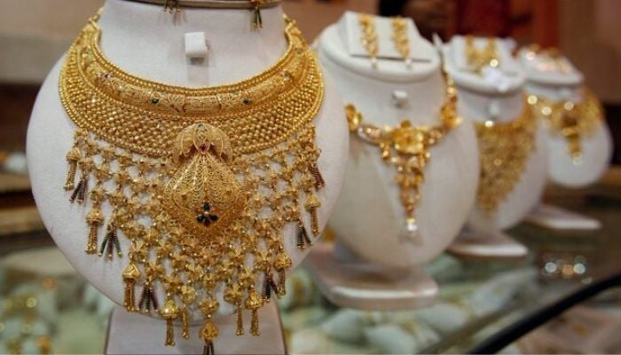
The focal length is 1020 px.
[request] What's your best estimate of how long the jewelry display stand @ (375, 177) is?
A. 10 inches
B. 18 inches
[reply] A
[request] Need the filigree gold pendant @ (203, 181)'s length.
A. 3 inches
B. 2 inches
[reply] A
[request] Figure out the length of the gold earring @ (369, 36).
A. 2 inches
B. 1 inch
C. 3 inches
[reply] A
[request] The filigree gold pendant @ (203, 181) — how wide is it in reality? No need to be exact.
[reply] 2 inches
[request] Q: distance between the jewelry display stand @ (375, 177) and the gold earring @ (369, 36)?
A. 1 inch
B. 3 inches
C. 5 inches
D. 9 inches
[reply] C
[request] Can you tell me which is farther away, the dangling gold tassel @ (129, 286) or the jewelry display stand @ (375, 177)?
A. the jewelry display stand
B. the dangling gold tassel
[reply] A
